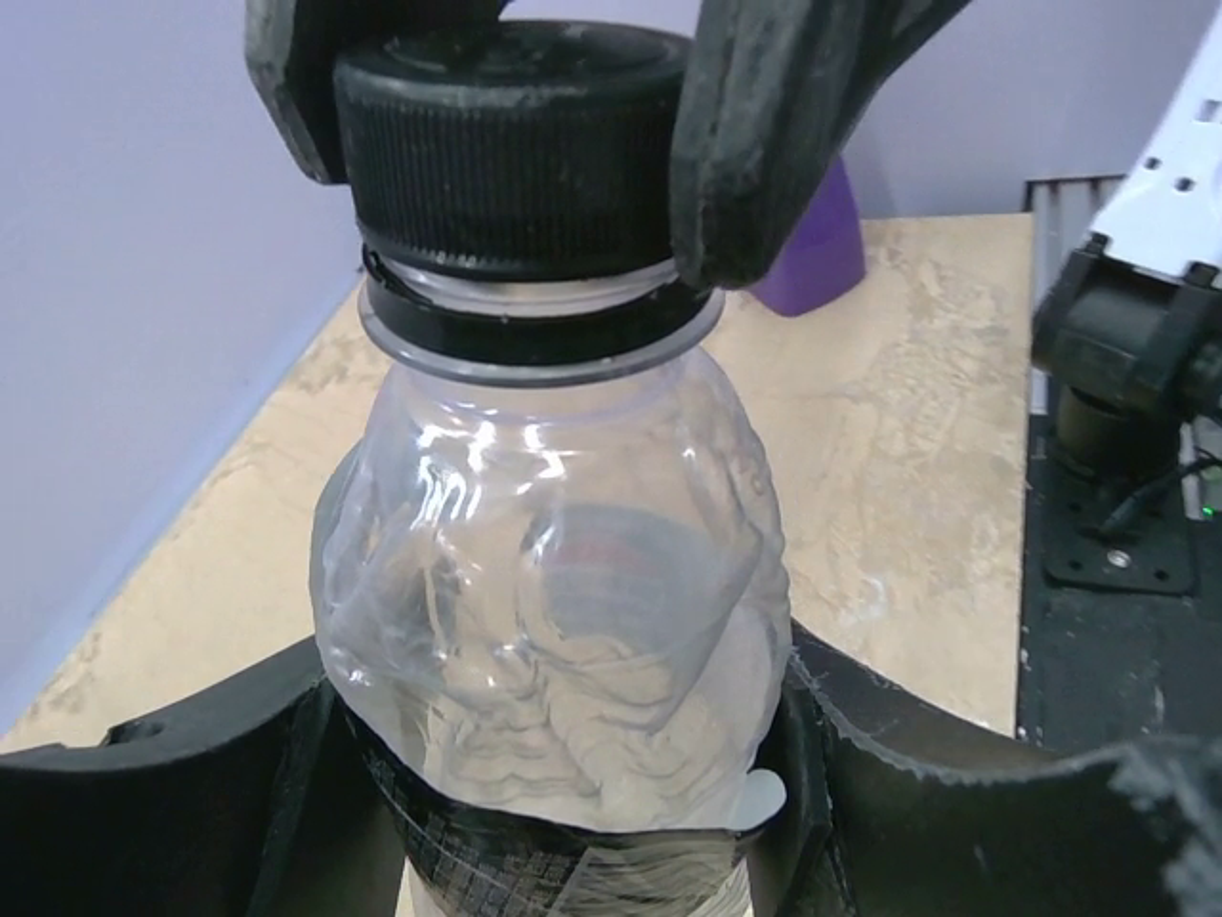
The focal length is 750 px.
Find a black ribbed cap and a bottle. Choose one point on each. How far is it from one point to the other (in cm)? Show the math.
Black ribbed cap: pixel (506, 144), depth ≈ 5.2 cm
Bottle: pixel (548, 583), depth ≈ 6.7 cm
Offset in the image plane ≈ 3.3 cm
Depth offset = 6.7 − 5.2 = 1.5 cm
Distance = √(offset in the image plane² + depth offset²) = √(3.3² + 1.5²) = 3.6 cm
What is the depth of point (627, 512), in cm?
7.0
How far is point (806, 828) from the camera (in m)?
0.081
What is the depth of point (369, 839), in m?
0.101
